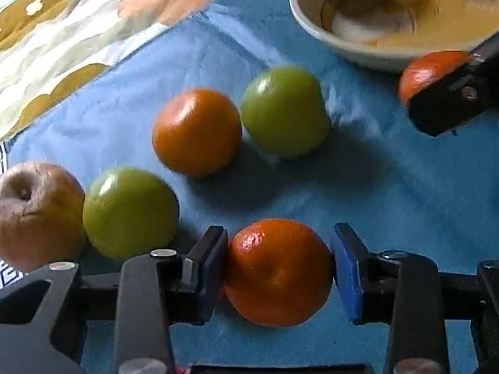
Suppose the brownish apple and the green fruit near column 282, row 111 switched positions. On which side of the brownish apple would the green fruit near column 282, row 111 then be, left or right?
left
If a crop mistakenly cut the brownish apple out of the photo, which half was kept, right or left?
right
